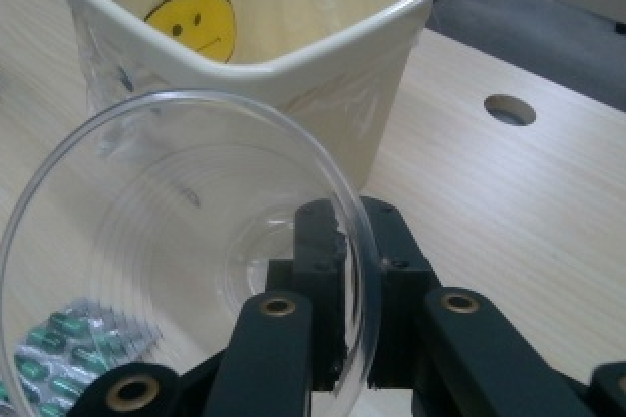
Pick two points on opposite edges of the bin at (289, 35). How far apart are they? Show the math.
Actual size ≈ 17.5 cm
Opposite edges: (85, 75), (400, 75)
Size in pixels = 400 - 85 = 315 px
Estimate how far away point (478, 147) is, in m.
0.38
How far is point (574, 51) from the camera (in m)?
1.78
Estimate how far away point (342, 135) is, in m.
0.24
